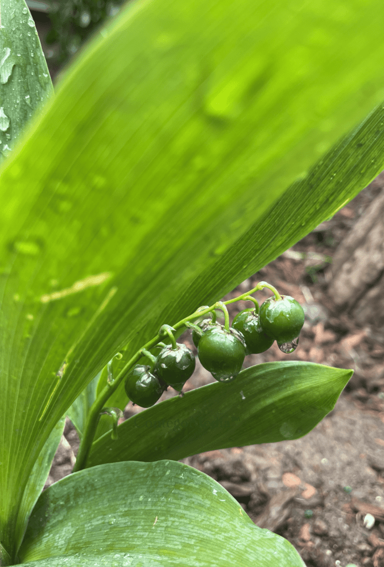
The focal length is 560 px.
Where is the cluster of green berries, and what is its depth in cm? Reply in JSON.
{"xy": [218, 348], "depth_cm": 9.8}
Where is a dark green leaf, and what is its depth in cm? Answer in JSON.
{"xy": [230, 413], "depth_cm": 12.7}
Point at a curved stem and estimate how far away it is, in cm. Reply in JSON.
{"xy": [139, 355], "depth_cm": 11.1}
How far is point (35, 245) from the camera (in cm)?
7.5
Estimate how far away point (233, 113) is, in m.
0.065
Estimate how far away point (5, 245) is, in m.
0.076
